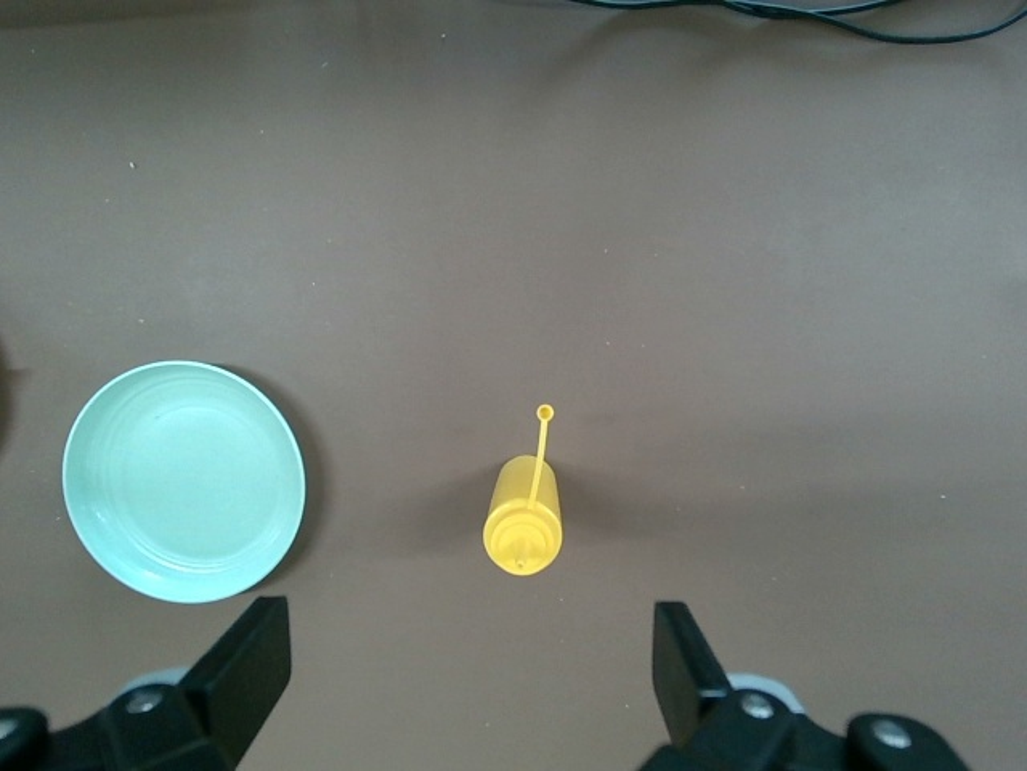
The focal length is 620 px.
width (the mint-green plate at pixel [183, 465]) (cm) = 19.6
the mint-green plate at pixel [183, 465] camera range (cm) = 51.5
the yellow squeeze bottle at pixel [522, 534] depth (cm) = 36.4
